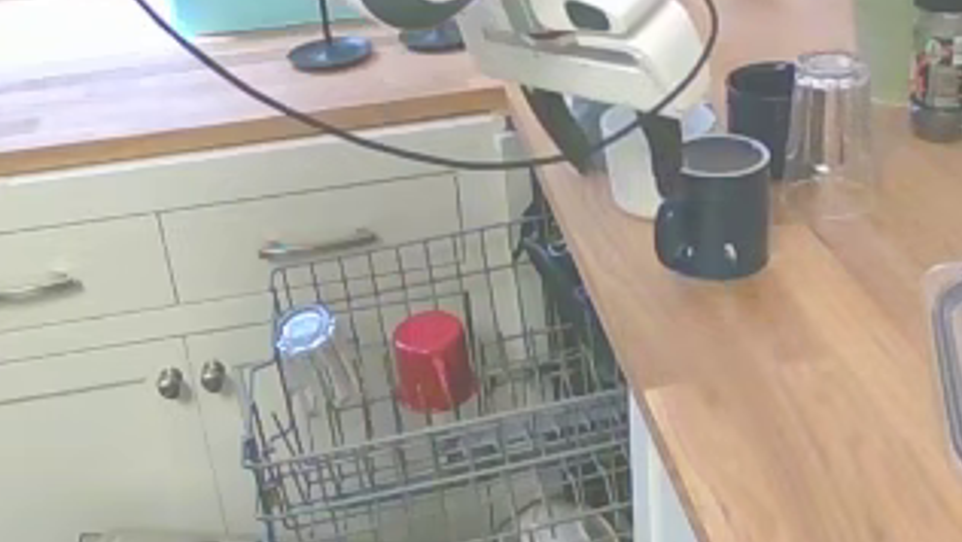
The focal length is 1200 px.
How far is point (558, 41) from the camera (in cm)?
82.2
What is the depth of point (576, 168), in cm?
93.3
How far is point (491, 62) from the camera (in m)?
0.89
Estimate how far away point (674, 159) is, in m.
0.88
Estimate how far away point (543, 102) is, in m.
0.90
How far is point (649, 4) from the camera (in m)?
0.77
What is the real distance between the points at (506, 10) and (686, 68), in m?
0.12
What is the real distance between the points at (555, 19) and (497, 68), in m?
0.13
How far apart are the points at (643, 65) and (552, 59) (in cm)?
9.1
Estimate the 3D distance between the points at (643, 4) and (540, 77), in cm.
13.1
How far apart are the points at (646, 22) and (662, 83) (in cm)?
4.2
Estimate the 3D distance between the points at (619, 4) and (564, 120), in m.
0.19
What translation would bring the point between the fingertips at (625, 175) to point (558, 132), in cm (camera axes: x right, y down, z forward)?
-5.1, -3.3, -0.5
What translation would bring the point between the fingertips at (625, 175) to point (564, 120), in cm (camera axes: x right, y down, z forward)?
-4.7, -4.2, -0.5
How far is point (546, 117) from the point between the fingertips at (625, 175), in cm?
7.6
